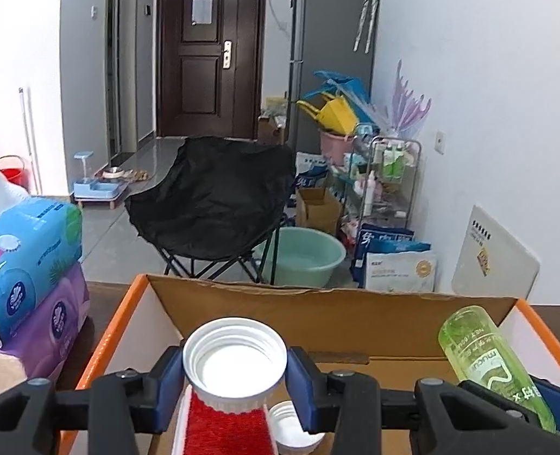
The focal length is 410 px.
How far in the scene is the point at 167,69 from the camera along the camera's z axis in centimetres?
412.7

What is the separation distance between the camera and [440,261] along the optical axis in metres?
1.548

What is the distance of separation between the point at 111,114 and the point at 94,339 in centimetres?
332.7

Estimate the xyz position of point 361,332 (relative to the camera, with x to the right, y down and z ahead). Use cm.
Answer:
(6.8, 8.5, 32.3)

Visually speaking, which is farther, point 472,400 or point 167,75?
point 167,75

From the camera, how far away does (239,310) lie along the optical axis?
0.313 meters

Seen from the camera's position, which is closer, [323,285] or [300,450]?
[300,450]

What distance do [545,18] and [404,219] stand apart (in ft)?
3.944

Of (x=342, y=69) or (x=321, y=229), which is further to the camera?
(x=342, y=69)

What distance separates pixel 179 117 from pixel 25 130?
2.327m

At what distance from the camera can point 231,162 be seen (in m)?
1.535

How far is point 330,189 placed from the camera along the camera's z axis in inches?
94.73

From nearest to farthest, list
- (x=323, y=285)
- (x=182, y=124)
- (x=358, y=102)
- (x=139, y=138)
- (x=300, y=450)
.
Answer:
(x=300, y=450), (x=323, y=285), (x=358, y=102), (x=139, y=138), (x=182, y=124)

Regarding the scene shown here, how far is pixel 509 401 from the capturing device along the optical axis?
13.8 centimetres

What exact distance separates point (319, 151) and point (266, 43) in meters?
1.987

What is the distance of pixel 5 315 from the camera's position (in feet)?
0.687

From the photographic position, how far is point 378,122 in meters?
2.039

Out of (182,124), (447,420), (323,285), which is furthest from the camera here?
(182,124)

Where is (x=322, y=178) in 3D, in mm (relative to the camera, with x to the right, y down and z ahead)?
(271, -313, 2572)

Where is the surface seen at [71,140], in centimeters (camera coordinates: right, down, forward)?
(-136.4, -60.5, 241.0)

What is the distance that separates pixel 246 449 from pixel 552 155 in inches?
42.61

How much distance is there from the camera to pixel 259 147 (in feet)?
4.969

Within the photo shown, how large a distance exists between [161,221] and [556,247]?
4.096 ft
